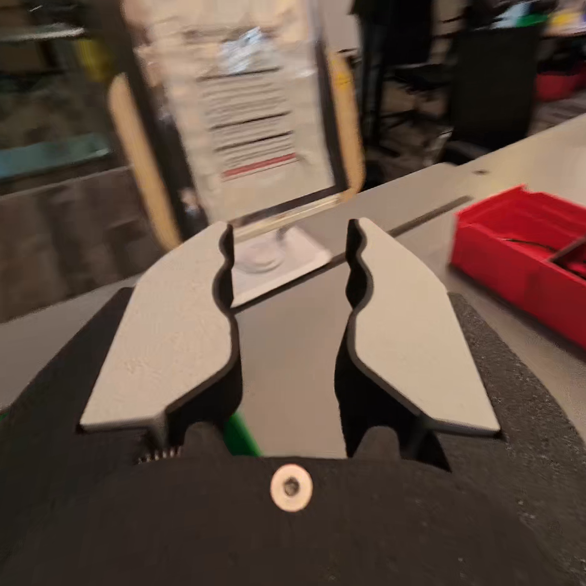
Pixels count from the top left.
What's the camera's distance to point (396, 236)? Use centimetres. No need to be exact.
About 70 cm from the camera.
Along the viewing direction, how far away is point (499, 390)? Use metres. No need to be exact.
About 0.07 m from the camera.
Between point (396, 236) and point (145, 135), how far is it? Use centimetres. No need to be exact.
Straight line: 50 cm.
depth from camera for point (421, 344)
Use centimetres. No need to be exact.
Somewhere near 8 cm.
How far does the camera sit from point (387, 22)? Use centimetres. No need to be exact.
Around 212 cm.
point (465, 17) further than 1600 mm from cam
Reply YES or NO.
YES
